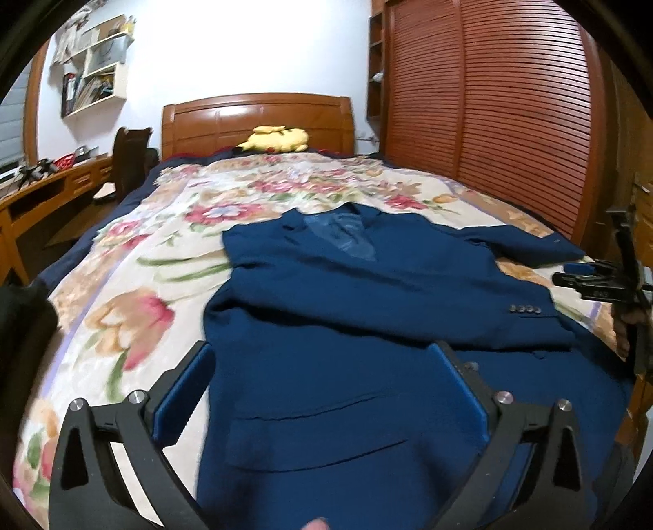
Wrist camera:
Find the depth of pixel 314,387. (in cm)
17.1 centimeters
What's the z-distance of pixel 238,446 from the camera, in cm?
12.4 centimeters
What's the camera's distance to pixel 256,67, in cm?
122.9 centimeters
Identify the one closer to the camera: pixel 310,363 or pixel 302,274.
pixel 310,363
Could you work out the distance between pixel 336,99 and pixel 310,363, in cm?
184.7 centimeters
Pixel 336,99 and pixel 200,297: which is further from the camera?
pixel 336,99
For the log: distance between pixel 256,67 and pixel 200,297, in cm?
174.0 centimeters
